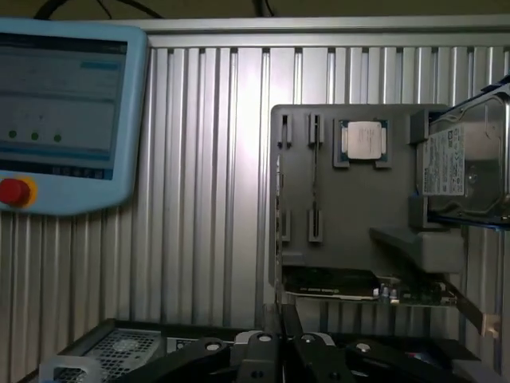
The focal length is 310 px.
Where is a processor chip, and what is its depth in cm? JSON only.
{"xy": [365, 141], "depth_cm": 35.3}
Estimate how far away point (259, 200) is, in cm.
38.2
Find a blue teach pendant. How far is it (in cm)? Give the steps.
Position in the image: (64, 119)
Endpoints: (73, 22), (73, 214)
Size in pixels = 214 − 22 = 192 px
True size ≈ 22.6 cm
Distance = focal length × true size / size in pixels = 310 × 22.6 / 192 = 36.5 cm
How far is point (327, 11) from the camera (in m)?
0.46
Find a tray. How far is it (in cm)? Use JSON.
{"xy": [350, 231], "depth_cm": 36.7}
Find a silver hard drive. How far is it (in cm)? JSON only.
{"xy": [467, 159], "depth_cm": 26.0}
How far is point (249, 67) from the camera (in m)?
0.39
